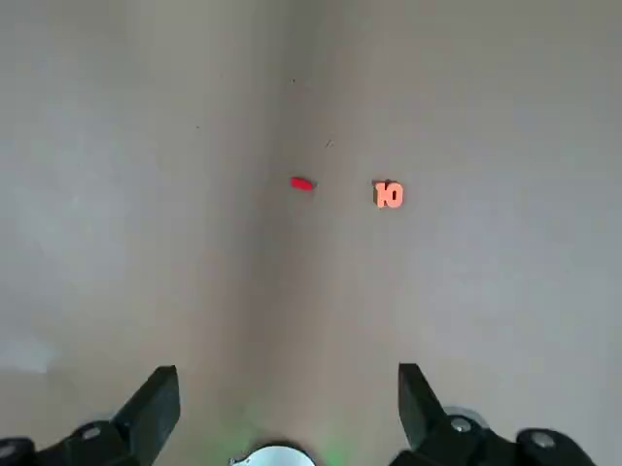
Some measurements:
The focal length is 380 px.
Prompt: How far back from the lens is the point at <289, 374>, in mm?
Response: Looks like 662 mm.

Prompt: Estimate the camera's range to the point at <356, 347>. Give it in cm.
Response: About 64.3 cm.

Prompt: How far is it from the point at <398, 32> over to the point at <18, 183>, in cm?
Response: Close to 61.4 cm.

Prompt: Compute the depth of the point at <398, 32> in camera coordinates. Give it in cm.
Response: It's about 51.1 cm away.

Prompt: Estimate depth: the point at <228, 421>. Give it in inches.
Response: I'd say 27.3 in.

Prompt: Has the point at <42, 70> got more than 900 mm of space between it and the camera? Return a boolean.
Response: False

